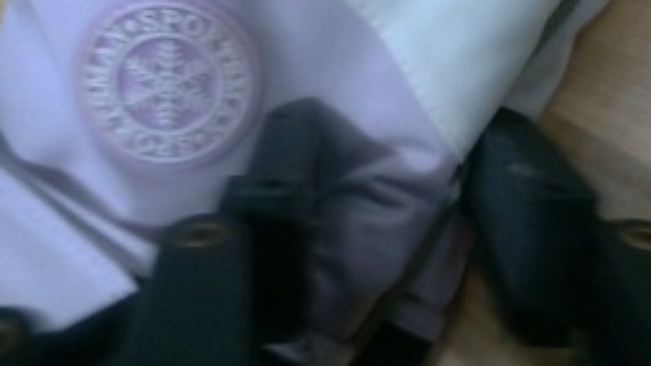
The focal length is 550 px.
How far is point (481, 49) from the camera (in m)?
0.086
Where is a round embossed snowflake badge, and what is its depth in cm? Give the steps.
Position in the image: (171, 92)
Opposite edges: (85, 82), (255, 82)
Size in the image = 255 - 85 = 170 px
Real size ~ 2.7 cm
Distance = focal length * real size / size in the image = 550 * 2.7 / 170 = 8.7 cm
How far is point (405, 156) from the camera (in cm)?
8.8
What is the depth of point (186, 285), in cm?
6.2
